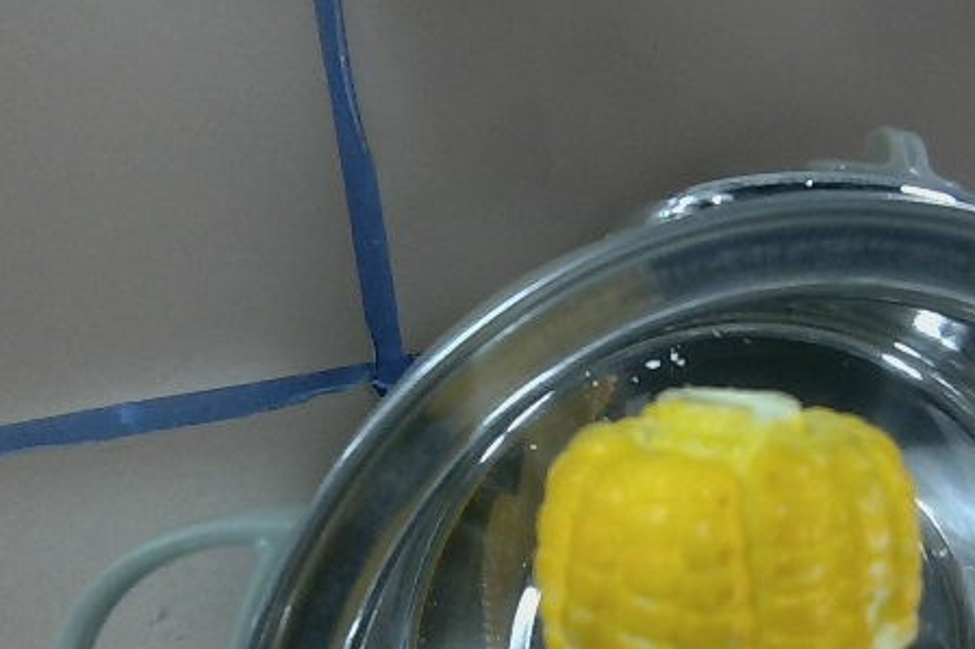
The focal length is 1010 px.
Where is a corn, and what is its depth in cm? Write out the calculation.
Location: (728, 558)
Opposite edges: (546, 635), (913, 635)
Apparent span = 913 - 546 = 367 px
Actual span ≈ 4.9 cm
Depth = focal length · actual span / apparent span = 1010 · 4.9 / 367 = 13.5 cm
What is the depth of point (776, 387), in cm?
25.1
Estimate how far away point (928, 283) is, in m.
0.202
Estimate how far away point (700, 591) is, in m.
0.123
